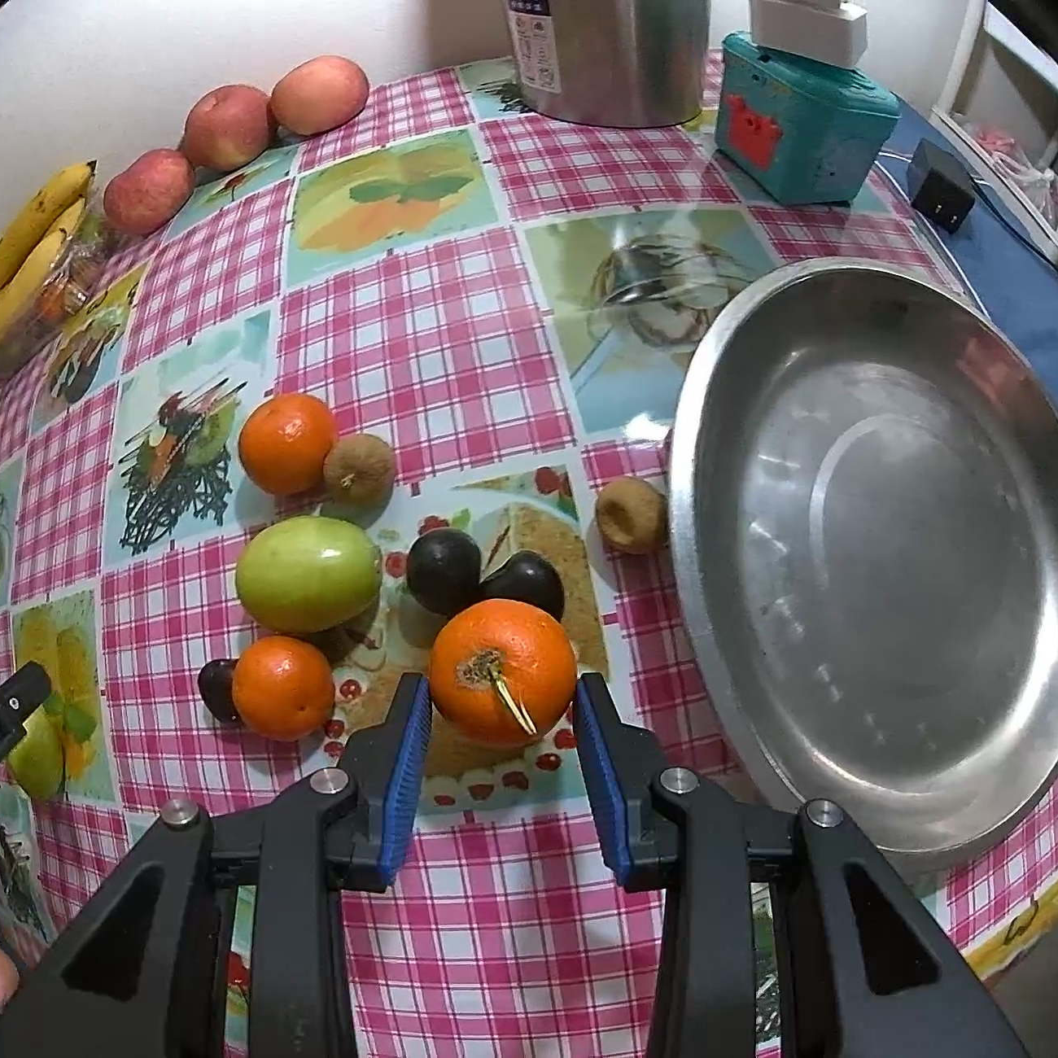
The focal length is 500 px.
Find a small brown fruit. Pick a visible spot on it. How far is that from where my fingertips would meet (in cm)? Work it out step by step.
Where the fingertips would meet: at (500, 697), depth ≈ 12.9 cm
Small brown fruit: at (631, 509), depth ≈ 14.5 cm
Forward = object depth - fingertip depth = 14.5 - 12.9 = 1.6 cm
Right of the fingertips ≈ 3.9 cm
Down from the fingertips ≈ -5.2 cm
Straight-line distance = √(forward² + right² + down²) = √(1.6² + 3.9² + (-5.2)²) = 6.7 cm
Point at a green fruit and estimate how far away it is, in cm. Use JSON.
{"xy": [311, 570], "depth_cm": 14.7}
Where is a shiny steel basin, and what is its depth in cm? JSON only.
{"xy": [885, 541], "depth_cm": 15.0}
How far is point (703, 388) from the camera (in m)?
0.139
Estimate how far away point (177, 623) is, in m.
0.190
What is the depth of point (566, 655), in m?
0.113
